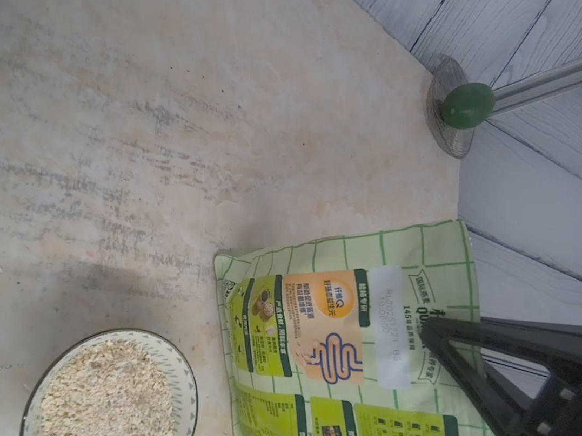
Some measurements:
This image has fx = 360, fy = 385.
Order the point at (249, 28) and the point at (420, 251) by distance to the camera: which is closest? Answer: The point at (420, 251).
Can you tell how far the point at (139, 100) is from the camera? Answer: 30.8 centimetres.
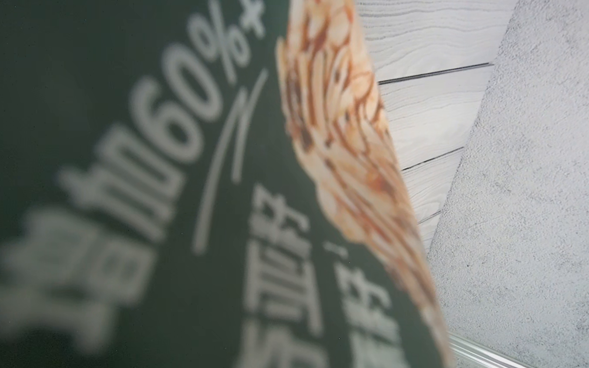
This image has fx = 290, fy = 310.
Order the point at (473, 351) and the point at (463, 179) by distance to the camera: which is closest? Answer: The point at (463, 179).
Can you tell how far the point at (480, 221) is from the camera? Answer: 54.8 centimetres.
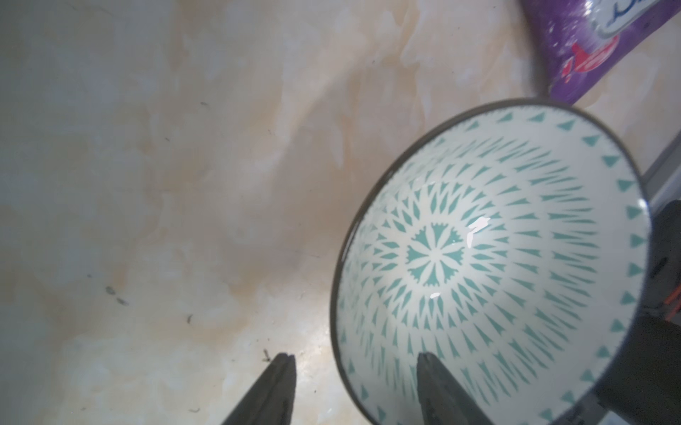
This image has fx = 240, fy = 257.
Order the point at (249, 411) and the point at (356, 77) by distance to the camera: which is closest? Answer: The point at (249, 411).
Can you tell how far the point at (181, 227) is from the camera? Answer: 10.7 centimetres.
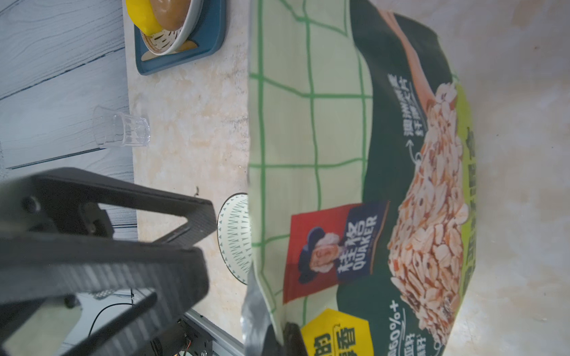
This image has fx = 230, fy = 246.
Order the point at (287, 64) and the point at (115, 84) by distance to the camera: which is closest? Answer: The point at (287, 64).
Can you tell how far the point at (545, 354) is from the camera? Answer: 17.0 centimetres.
